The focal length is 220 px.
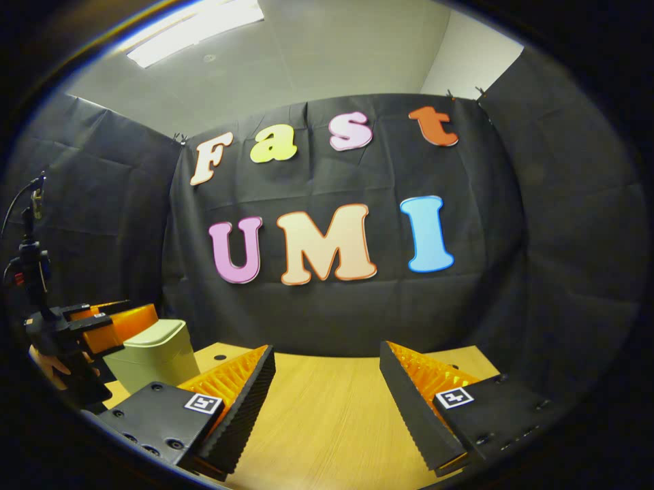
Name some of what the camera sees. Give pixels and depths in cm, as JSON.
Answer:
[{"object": "counter", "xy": [325, 415], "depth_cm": 36.3}]

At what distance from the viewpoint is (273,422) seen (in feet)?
1.081

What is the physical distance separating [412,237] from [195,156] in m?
1.286

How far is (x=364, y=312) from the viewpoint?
2.311ft

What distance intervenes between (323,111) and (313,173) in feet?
1.540

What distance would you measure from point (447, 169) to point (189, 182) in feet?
4.113

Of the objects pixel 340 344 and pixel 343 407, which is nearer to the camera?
pixel 343 407

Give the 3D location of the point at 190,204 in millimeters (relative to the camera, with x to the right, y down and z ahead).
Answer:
(-690, -255, 982)

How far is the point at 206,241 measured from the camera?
0.912m

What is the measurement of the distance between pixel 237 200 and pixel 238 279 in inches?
15.05

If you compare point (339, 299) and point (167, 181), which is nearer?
point (339, 299)

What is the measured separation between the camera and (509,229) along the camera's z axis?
627mm

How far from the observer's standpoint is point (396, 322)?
2.211ft

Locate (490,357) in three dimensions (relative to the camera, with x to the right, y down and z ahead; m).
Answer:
(0.628, 0.455, 0.572)

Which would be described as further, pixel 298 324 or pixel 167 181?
pixel 167 181

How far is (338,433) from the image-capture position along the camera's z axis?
29.5 centimetres

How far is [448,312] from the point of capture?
636 millimetres

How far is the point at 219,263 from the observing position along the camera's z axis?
0.862 metres
